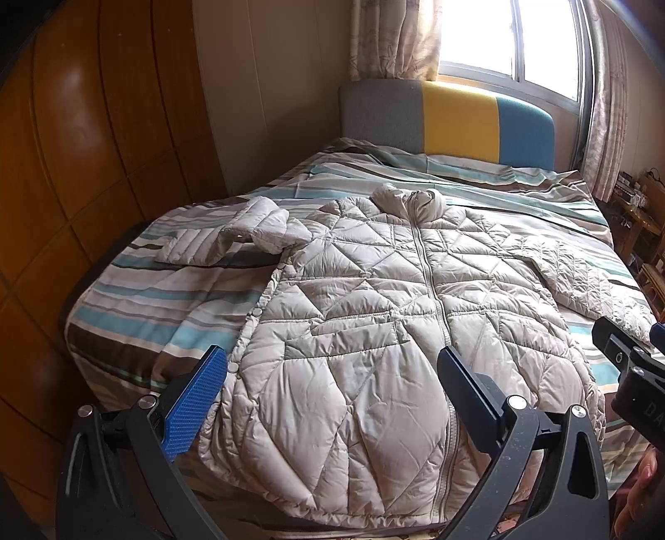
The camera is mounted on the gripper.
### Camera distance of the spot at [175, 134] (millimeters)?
1134 millimeters

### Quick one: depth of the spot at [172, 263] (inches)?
20.1 inches

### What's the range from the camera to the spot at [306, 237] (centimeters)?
42.5 centimeters

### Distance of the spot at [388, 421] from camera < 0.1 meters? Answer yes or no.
no

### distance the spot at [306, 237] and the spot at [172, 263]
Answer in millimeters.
336 millimeters

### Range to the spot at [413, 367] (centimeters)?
24.4 centimeters

